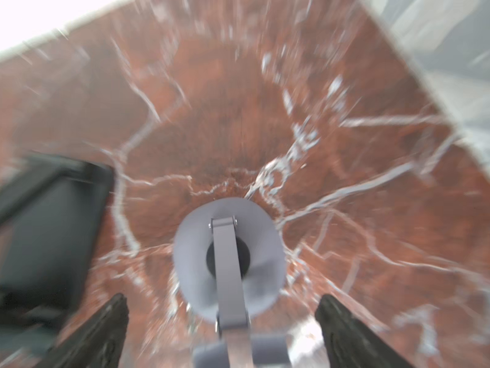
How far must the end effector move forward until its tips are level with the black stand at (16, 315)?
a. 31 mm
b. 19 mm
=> a
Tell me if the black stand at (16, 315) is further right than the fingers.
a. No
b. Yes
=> a
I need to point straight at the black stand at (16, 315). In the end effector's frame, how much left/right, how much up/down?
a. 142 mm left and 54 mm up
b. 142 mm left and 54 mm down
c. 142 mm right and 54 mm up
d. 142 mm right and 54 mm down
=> b
